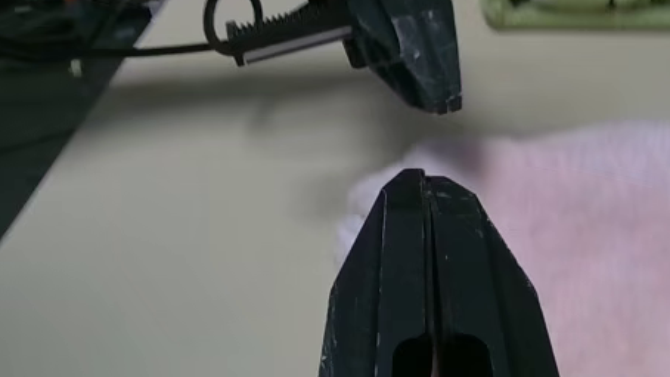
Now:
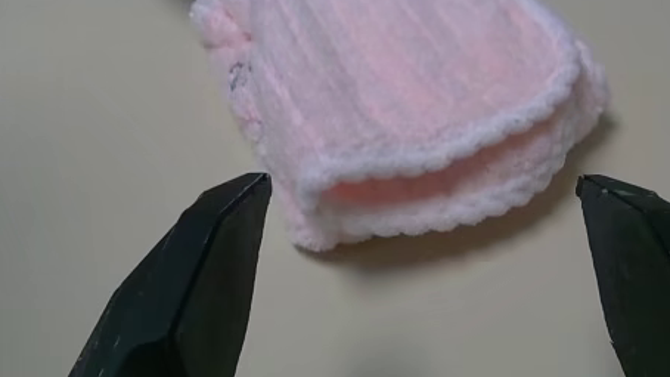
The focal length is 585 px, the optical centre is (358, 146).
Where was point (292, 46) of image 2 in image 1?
hidden
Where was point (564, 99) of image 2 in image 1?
out of view
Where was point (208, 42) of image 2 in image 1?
hidden
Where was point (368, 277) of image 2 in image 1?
out of view
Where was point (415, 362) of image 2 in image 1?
out of view
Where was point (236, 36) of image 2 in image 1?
hidden
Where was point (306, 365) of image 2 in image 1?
out of view
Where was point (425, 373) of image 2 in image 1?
out of view
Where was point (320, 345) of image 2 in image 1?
out of view
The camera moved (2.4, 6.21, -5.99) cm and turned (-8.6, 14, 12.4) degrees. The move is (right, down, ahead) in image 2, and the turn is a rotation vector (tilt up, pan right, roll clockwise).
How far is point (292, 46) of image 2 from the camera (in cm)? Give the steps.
Same point in image 1: hidden, so can't triangulate
Depth ≈ 21.8 cm
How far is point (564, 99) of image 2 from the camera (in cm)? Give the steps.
Same point in image 1: out of view, so can't triangulate
Depth ≈ 20.4 cm
